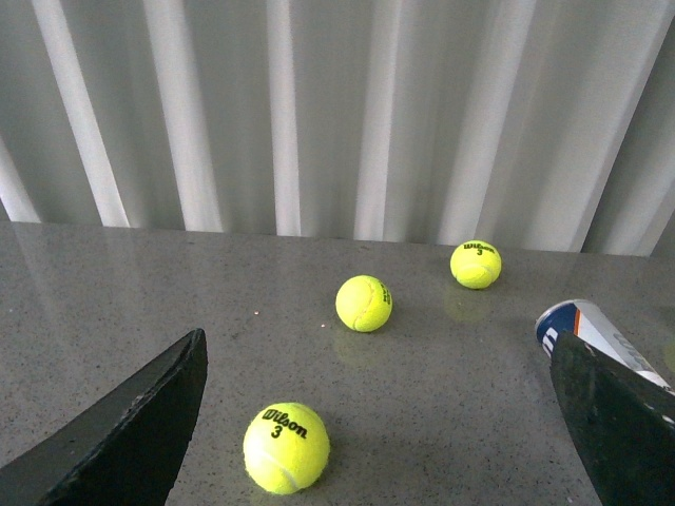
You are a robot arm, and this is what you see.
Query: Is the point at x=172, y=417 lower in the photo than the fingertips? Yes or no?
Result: Yes
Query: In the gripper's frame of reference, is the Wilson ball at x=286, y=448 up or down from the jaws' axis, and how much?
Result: Down 21 cm
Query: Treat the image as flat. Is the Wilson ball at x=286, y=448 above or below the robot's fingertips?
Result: Below
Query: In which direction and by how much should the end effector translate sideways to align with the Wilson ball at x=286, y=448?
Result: Left 5 cm
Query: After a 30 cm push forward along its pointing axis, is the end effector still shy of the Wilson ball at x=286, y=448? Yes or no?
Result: No
